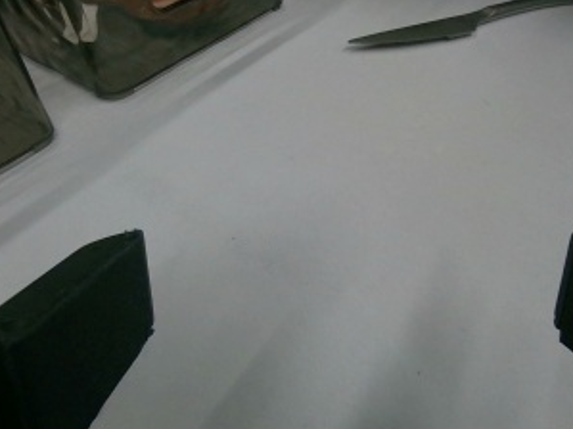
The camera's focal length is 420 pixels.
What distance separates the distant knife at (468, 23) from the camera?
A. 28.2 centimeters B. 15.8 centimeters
A
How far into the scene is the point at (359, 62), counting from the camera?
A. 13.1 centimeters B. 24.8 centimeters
B
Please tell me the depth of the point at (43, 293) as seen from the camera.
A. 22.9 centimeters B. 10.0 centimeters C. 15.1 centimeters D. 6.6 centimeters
D
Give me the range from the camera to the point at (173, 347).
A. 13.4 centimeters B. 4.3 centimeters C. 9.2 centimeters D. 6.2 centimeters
A
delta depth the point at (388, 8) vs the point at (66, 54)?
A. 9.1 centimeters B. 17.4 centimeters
A
